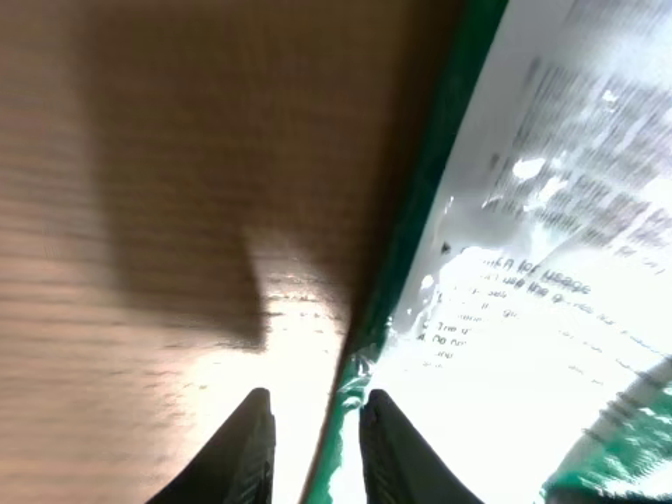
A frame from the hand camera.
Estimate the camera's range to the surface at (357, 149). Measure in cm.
9 centimetres
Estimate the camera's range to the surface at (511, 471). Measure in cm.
13 centimetres
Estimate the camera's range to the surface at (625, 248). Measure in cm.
11 centimetres
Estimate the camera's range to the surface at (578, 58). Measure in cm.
9 centimetres
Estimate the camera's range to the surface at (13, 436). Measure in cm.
11 centimetres
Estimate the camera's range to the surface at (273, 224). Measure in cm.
10 centimetres
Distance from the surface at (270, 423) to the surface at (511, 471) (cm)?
8 centimetres
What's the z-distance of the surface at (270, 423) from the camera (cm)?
10 centimetres
